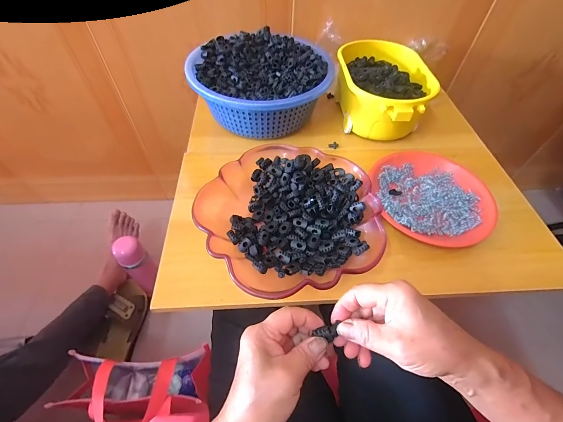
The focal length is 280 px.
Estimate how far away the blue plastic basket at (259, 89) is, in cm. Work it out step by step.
Edges: (184, 74), (334, 74)
Real span: about 30.1 cm
Span in the image = 334 - 184 = 150 px
Depth = focal length * real span / span in the image = 280 * 30.1 / 150 = 56.2 cm
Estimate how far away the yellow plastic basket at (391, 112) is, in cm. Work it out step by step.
Edges: (338, 88), (440, 88)
Real span: about 20.9 cm
Span in the image = 440 - 338 = 102 px
Depth = focal length * real span / span in the image = 280 * 20.9 / 102 = 57.4 cm
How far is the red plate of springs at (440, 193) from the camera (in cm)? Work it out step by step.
Edges: (370, 168), (494, 230)
Real span: about 23.0 cm
Span in the image = sqrt((494 - 370)^2 + (230 - 168)^2) = 139 px
Depth = focal length * real span / span in the image = 280 * 23.0 / 139 = 46.3 cm
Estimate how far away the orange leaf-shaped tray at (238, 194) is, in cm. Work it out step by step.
Edges: (193, 221), (382, 221)
Real span: about 27.4 cm
Span in the image = 382 - 193 = 189 px
Depth = focal length * real span / span in the image = 280 * 27.4 / 189 = 40.6 cm
